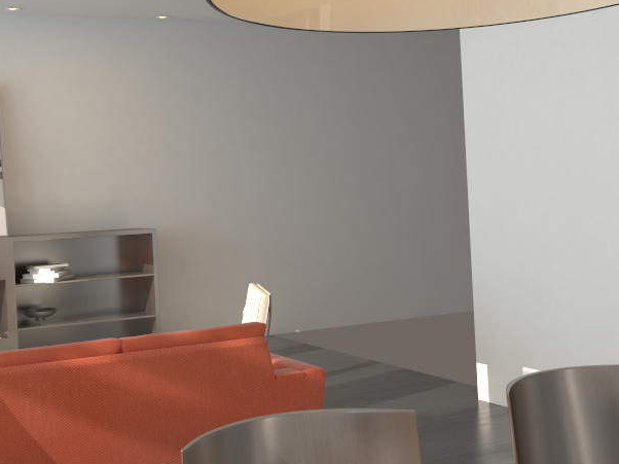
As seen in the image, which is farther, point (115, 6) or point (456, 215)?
point (456, 215)

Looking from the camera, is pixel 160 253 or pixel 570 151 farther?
pixel 160 253

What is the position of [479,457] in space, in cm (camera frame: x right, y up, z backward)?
(87, -115, -481)

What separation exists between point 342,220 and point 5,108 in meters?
3.65

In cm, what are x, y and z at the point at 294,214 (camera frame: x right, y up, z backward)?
(-16, 18, -939)

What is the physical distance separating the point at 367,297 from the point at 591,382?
25.4 ft

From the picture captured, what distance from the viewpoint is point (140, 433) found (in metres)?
3.61

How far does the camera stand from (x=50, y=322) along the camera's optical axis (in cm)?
771

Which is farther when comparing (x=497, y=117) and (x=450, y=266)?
(x=450, y=266)

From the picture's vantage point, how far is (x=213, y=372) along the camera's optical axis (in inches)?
146

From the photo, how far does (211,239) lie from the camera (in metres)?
8.94

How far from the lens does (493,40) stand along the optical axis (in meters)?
5.75

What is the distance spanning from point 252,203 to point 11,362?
5.86m

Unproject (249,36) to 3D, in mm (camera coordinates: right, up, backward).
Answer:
(-607, 1974, -9121)

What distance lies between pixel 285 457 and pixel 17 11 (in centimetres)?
705

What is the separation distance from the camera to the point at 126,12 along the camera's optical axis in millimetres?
8202

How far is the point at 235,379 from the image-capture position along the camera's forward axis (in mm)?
3776

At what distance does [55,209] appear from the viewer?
26.8 ft

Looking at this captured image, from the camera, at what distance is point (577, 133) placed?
5.21 m

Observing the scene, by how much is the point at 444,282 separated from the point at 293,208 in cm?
207

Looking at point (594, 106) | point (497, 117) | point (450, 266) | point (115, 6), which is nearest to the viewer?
point (594, 106)

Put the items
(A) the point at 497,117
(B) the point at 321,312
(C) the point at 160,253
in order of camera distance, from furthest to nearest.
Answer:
(B) the point at 321,312, (C) the point at 160,253, (A) the point at 497,117

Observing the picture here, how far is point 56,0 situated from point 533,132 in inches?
167
